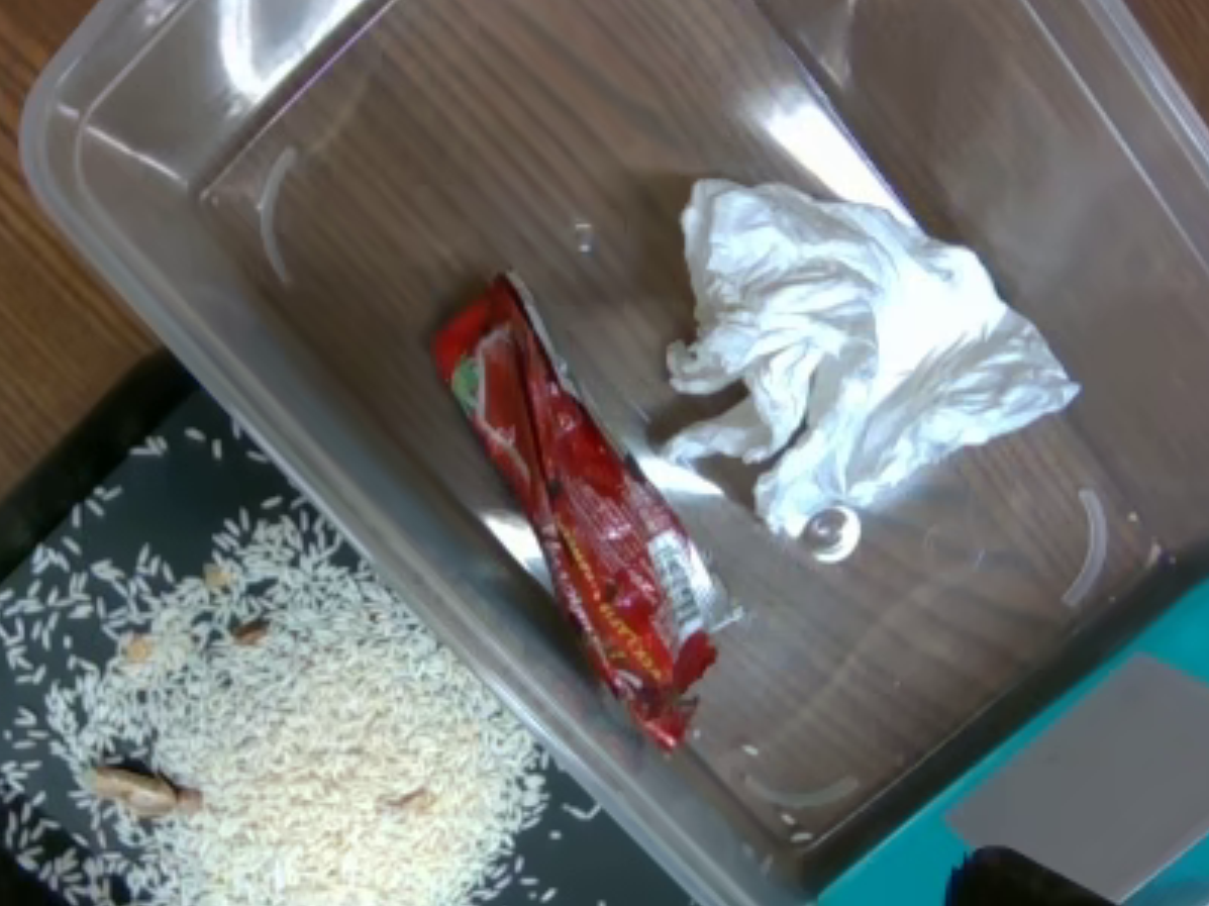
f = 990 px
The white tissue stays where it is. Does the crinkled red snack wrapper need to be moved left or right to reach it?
right
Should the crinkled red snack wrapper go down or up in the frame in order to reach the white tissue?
up
